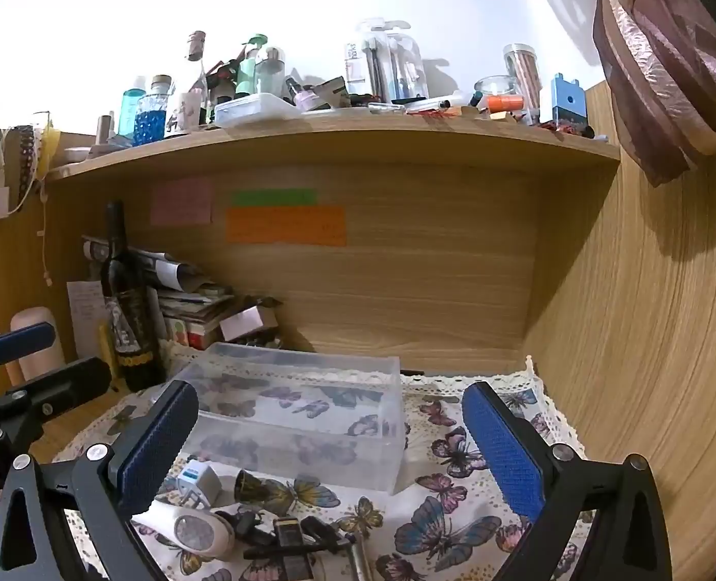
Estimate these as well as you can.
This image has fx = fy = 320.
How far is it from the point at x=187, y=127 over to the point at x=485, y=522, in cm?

About 52.2 cm apart.

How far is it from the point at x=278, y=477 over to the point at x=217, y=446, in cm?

About 7.1 cm apart.

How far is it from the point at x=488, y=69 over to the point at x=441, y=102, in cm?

About 30.0 cm apart.

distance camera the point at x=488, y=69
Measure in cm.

I'd estimate 41.1 cm.

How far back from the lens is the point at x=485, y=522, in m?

I'd estimate 0.216 m.

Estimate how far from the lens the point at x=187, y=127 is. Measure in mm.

That's 294 mm.

